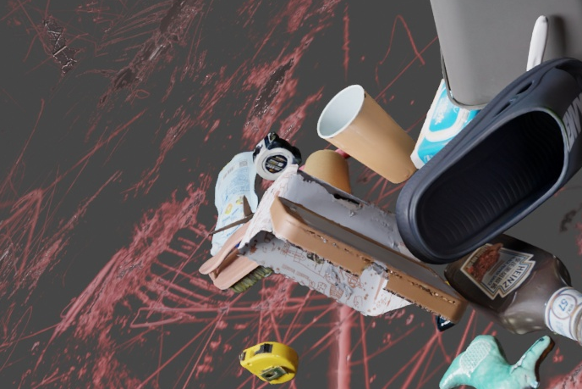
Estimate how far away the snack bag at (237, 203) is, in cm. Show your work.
Opposite edges: (251, 151), (211, 254)
Physical size across the view: about 17.8 cm
Size in the image = sqrt((251 - 211)^2 + (254 - 151)^2) = 110 px
Focal length: about 780 px
Depth = focal length * physical size / size in the image = 780 * 17.8 / 110 = 126.2 cm
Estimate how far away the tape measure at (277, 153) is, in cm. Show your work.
Opposite edges: (257, 174), (298, 149)
Physical size across the view: about 7.5 cm
Size in the image = sqrt((298 - 257)^2 + (174 - 149)^2) = 48 px
Depth = focal length * physical size / size in the image = 780 * 7.5 / 48 = 121.9 cm
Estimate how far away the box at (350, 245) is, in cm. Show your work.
Opposite edges: (258, 207), (463, 304)
Physical size across the view: about 22.1 cm
Size in the image = sqrt((463 - 258)^2 + (304 - 207)^2) = 227 px
Depth = focal length * physical size / size in the image = 780 * 22.1 / 227 = 75.9 cm
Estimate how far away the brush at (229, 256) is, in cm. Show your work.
Opposite edges: (249, 220), (202, 274)
Physical size across the view: about 10.0 cm
Size in the image = sqrt((249 - 202)^2 + (274 - 220)^2) = 72 px
Depth = focal length * physical size / size in the image = 780 * 10.0 / 72 = 108.3 cm
